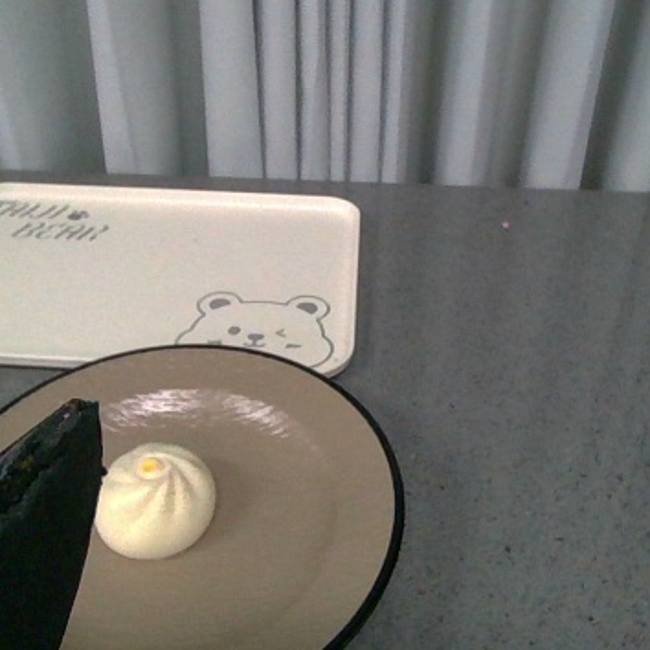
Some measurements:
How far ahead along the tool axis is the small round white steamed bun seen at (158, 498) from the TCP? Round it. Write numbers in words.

Sixteen centimetres

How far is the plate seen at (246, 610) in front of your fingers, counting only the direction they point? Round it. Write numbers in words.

Thirteen centimetres

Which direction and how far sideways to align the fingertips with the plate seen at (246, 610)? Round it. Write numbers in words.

Left by four centimetres

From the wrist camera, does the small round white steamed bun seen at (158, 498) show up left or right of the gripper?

Left

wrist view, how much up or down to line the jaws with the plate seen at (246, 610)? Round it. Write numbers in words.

Down by twenty-three centimetres

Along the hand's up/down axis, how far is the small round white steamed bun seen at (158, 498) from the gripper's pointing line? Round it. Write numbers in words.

Down by nineteen centimetres

